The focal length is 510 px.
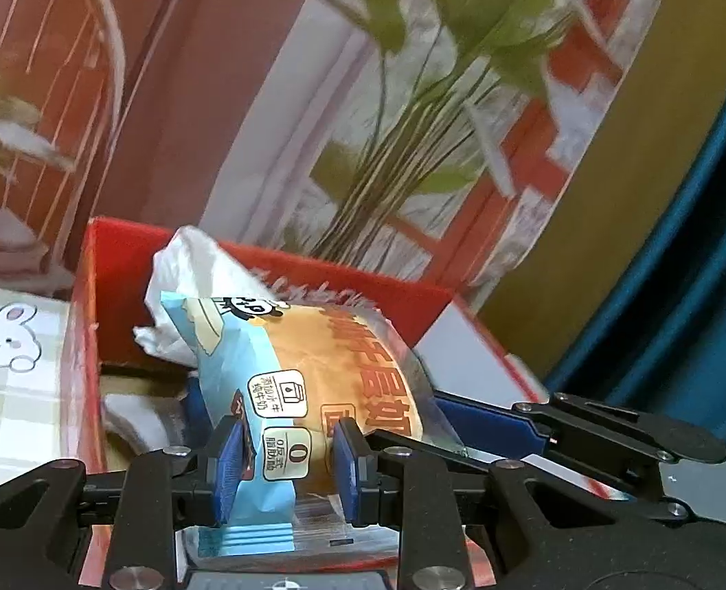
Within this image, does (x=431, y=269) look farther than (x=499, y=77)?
Yes

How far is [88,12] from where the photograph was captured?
30.6 cm

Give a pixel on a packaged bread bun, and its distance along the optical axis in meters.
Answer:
(297, 384), 0.148 meters

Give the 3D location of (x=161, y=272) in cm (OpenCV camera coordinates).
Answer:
(-11.5, -1.3, 27.2)

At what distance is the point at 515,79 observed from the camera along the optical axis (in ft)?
1.605

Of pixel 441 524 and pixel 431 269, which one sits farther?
pixel 431 269

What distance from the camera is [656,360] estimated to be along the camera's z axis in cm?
71.0

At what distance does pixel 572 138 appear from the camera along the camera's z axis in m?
0.548

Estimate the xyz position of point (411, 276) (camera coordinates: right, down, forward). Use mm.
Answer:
(58, -22, 606)

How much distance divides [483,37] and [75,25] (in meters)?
0.375

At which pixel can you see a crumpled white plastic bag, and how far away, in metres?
(194, 269), 0.272 metres

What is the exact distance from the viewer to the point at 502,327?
0.725m

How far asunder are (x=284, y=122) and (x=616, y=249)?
21.65 inches

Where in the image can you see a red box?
(90,282)

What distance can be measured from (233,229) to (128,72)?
197 mm

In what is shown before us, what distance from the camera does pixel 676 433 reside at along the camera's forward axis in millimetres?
164

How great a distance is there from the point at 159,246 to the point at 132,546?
0.248m

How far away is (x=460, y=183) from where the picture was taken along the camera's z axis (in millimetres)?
557

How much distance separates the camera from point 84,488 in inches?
3.11

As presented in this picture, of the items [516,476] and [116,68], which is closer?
[516,476]
